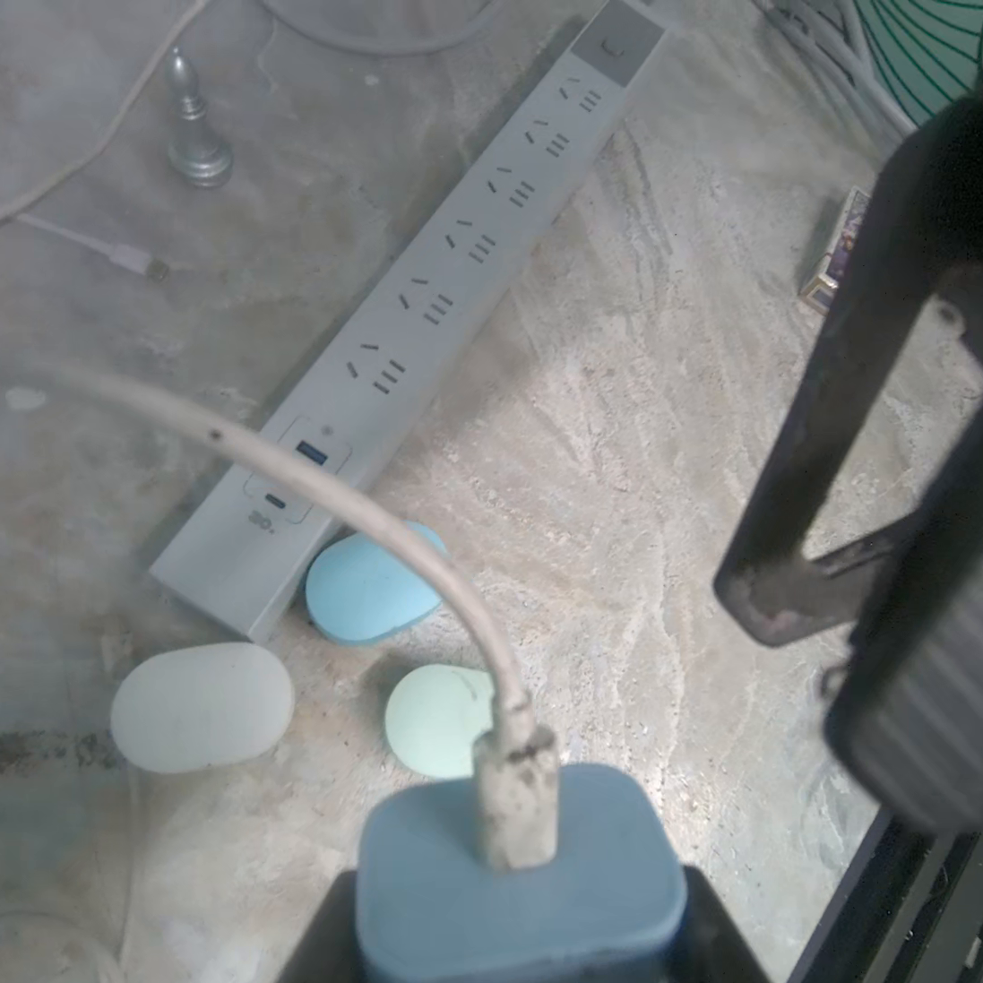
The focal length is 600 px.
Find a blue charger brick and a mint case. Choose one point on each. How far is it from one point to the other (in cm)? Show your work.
Blue charger brick: at (512, 912), depth ≈ 6.9 cm
Mint case: at (437, 721), depth ≈ 23.2 cm
Offset in the image plane ≈ 3.7 cm
Depth offset = 23.2 - 6.9 = 16.3 cm
Total distance = √(offset in the image plane² + depth offset²) = √(3.7² + 16.3²) = 16.7 cm
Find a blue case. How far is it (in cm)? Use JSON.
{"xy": [375, 596], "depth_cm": 23.9}
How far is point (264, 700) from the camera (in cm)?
22.0
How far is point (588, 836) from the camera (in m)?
0.077
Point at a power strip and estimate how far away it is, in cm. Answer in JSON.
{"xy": [472, 252], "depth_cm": 29.1}
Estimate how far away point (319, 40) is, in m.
0.347
